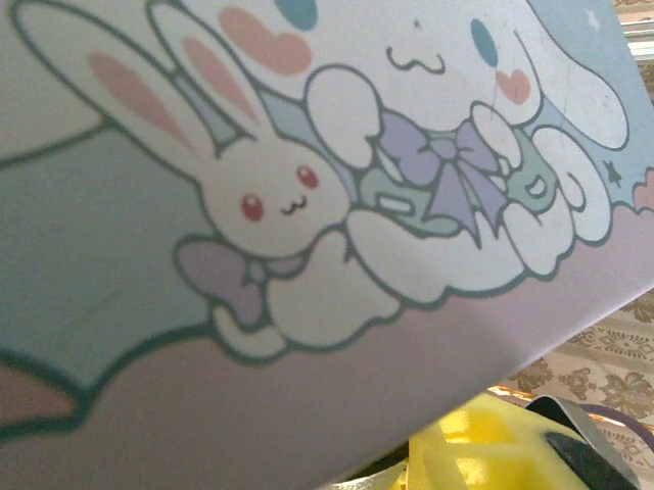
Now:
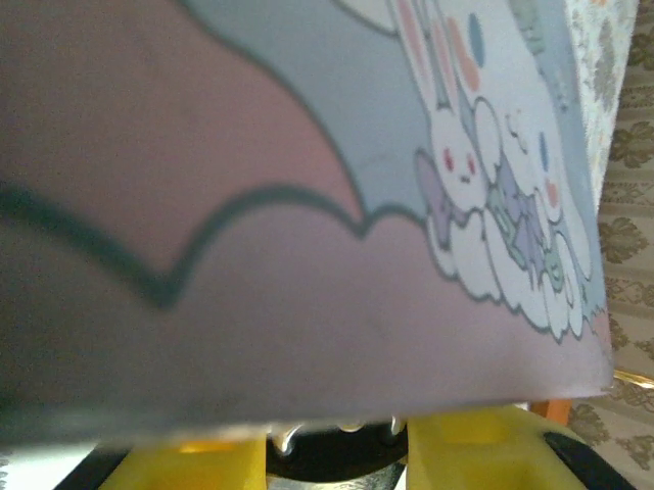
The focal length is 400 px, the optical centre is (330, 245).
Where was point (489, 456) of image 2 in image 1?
on the gripper
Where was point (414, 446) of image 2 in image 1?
on the gripper
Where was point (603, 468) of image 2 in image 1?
on the gripper
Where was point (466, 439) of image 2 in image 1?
on the gripper
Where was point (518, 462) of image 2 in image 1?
on the gripper
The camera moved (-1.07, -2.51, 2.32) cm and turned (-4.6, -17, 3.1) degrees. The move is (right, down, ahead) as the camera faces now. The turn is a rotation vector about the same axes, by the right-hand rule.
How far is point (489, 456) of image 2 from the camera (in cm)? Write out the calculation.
Match in image 1: it moves with the camera, so can't triangulate
Depth ~ 5.8 cm
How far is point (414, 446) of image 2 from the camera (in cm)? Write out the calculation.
Match in image 1: it moves with the camera, so can't triangulate
Depth ~ 6.2 cm
